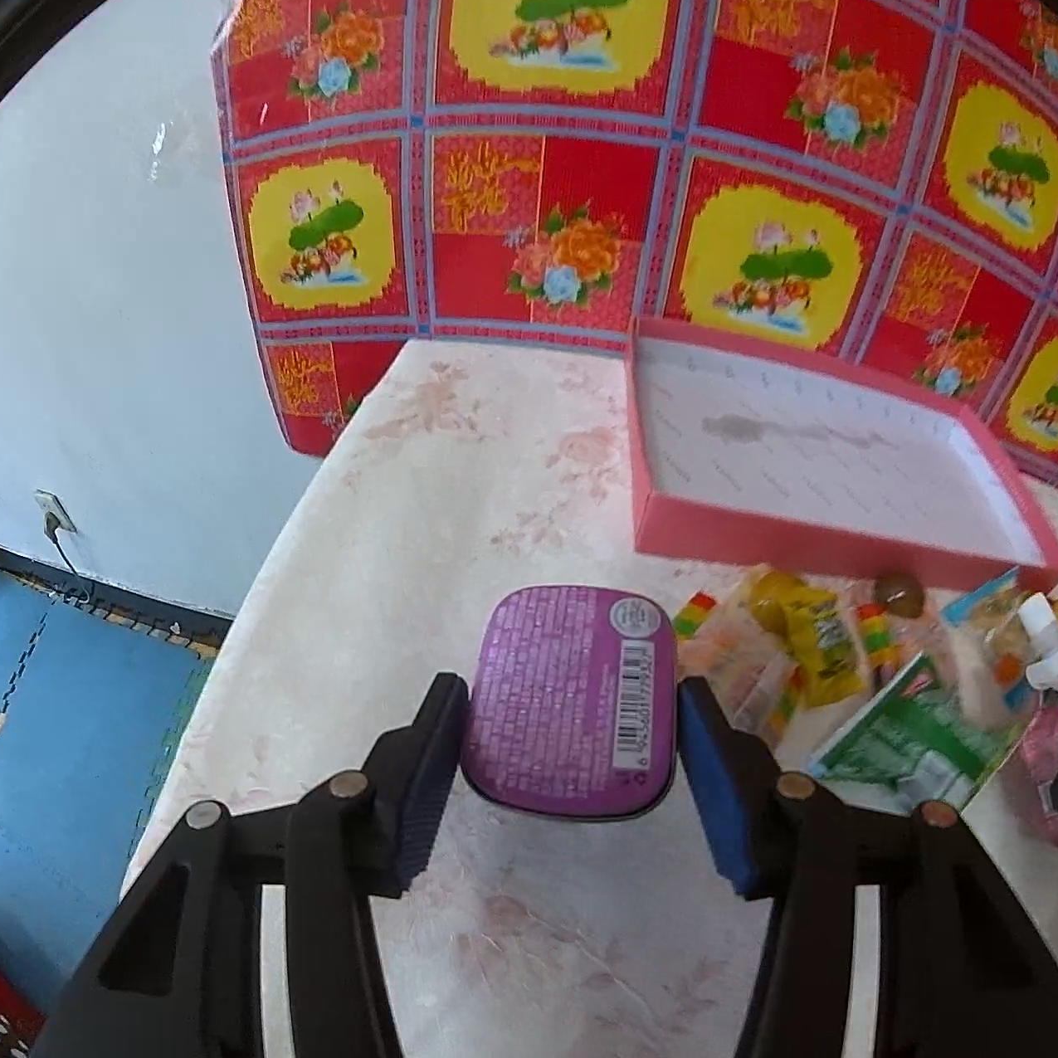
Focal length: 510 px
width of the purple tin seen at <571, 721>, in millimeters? Roughly 47 millimeters.
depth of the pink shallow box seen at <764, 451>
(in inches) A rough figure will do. Roughly 10 inches.
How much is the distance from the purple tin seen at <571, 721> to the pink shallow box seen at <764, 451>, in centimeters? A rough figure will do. Roughly 21 centimeters.
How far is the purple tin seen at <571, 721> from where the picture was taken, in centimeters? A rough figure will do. Roughly 11 centimeters.
